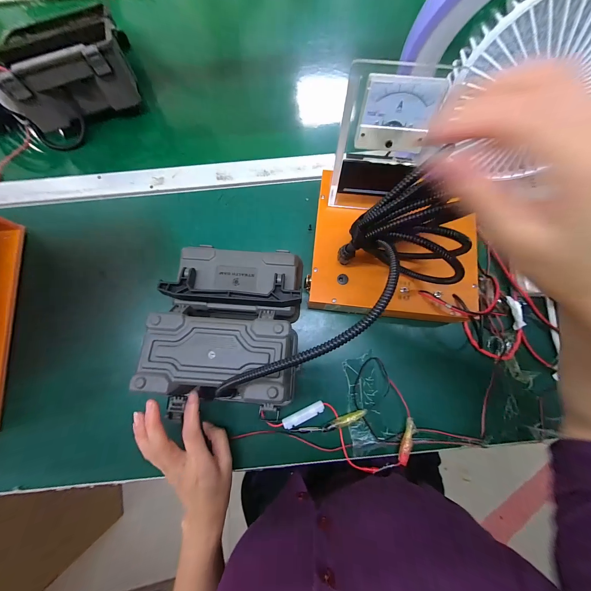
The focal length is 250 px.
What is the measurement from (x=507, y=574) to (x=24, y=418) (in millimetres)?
554

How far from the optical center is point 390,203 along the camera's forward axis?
207 mm

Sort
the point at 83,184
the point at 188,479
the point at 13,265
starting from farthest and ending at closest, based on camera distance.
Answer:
the point at 83,184 → the point at 13,265 → the point at 188,479

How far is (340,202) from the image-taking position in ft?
1.061

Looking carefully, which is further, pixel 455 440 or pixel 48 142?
pixel 48 142

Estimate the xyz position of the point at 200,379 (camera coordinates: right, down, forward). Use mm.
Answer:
(-99, 87, 264)

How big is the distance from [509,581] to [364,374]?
7.85 inches

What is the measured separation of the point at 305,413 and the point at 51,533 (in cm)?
95.2

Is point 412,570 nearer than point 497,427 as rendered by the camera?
Yes

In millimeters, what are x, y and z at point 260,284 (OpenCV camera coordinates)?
(-47, -14, 334)

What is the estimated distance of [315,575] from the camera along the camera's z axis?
7.70 inches

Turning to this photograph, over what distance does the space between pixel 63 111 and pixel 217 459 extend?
55.3 cm

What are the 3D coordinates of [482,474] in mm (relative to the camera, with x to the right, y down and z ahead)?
(655, 628, 889)

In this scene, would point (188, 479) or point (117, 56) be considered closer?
point (188, 479)

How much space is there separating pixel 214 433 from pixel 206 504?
0.068 m

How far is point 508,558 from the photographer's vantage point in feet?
0.649

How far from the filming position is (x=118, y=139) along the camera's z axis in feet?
1.485

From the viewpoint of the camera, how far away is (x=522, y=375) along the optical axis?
335 mm

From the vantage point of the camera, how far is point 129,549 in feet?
3.394

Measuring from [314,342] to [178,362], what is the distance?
0.173 meters

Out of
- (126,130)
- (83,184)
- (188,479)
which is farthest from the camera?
(126,130)

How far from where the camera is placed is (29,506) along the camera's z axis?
0.668 meters

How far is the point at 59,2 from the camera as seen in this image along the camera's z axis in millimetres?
477
